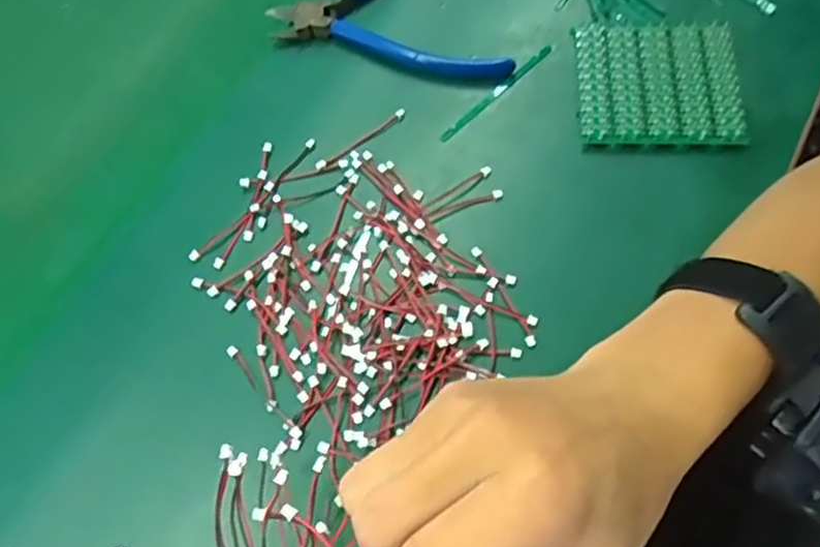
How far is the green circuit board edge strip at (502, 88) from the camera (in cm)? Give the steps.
Edges: (440, 140), (551, 47)
Actual span ≈ 8.2 cm
Span in the image = √((551 - 440)² + (140 - 47)²) = 145 px
Focal length ≈ 690 px
Distance = focal length · actual span / span in the image = 690 · 8.2 / 145 = 39.0 cm
